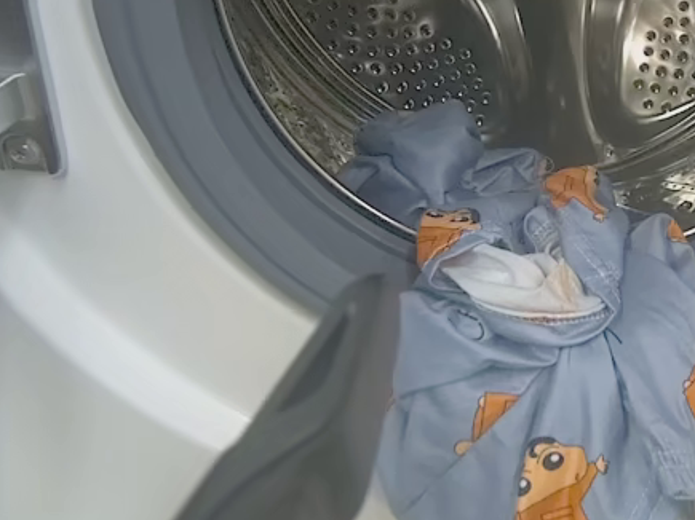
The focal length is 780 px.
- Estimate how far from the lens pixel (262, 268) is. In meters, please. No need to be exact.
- 0.35 meters, roughly.
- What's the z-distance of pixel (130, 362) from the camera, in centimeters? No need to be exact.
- 38 centimeters or so.
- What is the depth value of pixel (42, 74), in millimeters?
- Pixel (42, 74) sits about 309 millimeters away.
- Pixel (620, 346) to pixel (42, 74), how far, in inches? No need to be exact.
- Roughly 9 inches in a straight line.
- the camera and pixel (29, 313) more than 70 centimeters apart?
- No
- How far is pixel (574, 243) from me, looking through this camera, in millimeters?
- Around 339 millimeters.
